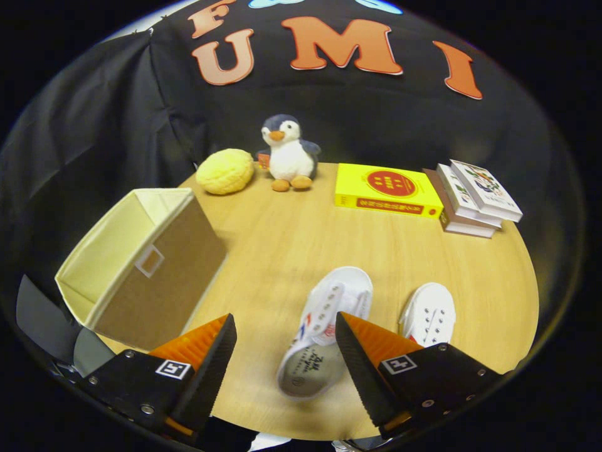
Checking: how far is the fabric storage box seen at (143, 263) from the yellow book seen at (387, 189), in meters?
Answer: 0.493 m
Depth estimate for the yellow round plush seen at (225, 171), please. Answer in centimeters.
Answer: 49.1 cm
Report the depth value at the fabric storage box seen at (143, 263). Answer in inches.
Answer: 7.3 in
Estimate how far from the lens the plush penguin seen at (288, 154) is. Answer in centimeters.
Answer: 49.2 cm
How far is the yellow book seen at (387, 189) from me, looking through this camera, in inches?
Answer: 17.8 in
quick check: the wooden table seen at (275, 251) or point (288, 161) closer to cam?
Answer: the wooden table seen at (275, 251)
